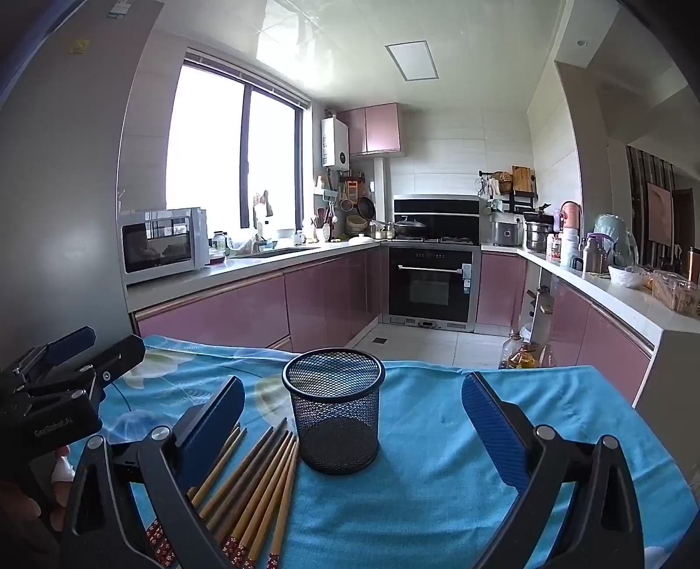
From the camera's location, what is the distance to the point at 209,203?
148.2cm

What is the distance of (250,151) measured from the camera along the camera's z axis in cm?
173.4

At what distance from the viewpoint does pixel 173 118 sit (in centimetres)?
103.2

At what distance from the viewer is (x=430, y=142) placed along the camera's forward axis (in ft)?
8.06

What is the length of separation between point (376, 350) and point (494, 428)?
2018 millimetres

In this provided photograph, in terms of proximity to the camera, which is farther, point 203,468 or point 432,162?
point 432,162

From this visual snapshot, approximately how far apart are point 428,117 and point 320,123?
120.0cm

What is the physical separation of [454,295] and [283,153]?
2.02 meters

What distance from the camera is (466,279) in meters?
2.17

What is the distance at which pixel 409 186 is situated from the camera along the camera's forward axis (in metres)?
2.70

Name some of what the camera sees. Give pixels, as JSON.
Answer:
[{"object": "mesh cup", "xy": [335, 409]}]

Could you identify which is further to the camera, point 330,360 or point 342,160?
point 342,160

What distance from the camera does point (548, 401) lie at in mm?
274

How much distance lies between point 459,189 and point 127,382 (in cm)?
295.3

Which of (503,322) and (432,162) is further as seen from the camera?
(432,162)

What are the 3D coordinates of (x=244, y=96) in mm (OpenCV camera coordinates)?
(-825, -1601, 1498)

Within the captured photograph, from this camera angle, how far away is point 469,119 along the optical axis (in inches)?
86.16

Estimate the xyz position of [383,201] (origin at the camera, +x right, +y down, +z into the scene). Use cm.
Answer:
(35.8, -111.4, 278.6)
